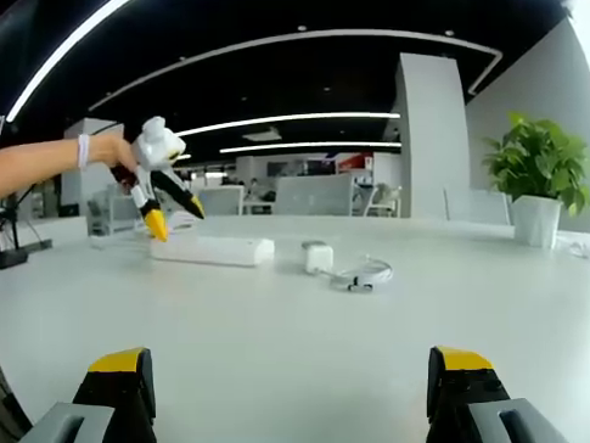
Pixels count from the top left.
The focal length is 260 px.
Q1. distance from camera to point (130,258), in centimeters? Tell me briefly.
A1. Measured from the camera, point (130,258) is 42.4 centimeters away.

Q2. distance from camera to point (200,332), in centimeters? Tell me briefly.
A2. Measured from the camera, point (200,332) is 18.9 centimeters away.

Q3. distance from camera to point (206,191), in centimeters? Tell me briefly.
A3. Measured from the camera, point (206,191) is 223.2 centimeters away.

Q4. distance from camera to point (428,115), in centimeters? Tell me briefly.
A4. Measured from the camera, point (428,115) is 304.6 centimeters away.

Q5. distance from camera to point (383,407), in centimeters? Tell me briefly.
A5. Measured from the camera, point (383,407) is 10.6 centimeters away.

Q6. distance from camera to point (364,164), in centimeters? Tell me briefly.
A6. Measured from the camera, point (364,164) is 488.9 centimeters away.

